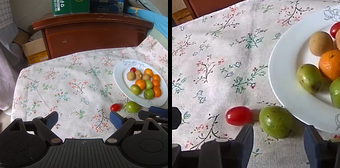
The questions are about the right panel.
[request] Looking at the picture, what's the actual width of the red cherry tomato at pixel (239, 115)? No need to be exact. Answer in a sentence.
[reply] It's about 2 cm across.
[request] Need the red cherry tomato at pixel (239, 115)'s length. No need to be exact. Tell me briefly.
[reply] Roughly 3 cm at its longest.
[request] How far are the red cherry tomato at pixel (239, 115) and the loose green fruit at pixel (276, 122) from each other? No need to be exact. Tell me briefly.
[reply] 4 cm
